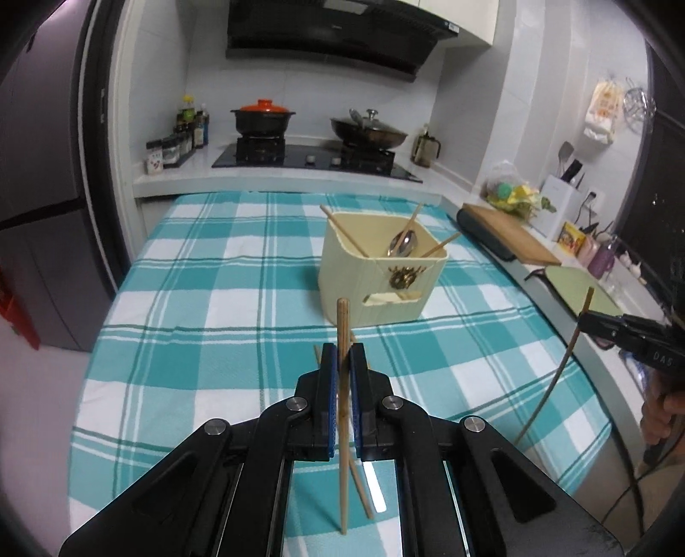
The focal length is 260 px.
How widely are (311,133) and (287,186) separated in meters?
0.61

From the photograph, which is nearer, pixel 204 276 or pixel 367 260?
pixel 367 260

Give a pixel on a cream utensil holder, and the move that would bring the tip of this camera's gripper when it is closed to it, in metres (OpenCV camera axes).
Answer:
(380,267), offset (0.049, -0.055, 0.188)

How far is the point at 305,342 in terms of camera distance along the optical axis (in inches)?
13.73

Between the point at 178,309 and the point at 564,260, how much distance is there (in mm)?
1092

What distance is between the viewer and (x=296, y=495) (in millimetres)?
193

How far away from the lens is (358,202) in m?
0.76

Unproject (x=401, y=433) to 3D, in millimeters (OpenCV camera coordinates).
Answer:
(17, 40, 62)

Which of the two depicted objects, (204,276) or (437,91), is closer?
(204,276)

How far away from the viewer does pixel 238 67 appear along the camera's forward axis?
821mm

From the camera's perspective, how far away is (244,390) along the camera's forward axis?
274 millimetres

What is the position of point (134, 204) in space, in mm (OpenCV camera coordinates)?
(-620, -240, 591)

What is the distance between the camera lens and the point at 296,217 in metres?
0.62

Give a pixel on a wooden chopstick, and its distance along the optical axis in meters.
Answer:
(342, 325), 0.138 meters

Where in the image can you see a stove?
(317, 156)

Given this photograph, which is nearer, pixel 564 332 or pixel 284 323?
pixel 284 323

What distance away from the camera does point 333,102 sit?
3.437ft

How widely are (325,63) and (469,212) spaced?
3.076 feet

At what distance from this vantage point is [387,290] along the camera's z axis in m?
0.35

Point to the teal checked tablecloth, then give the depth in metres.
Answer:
(205, 300), 0.369 metres

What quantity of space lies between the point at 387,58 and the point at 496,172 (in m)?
0.69
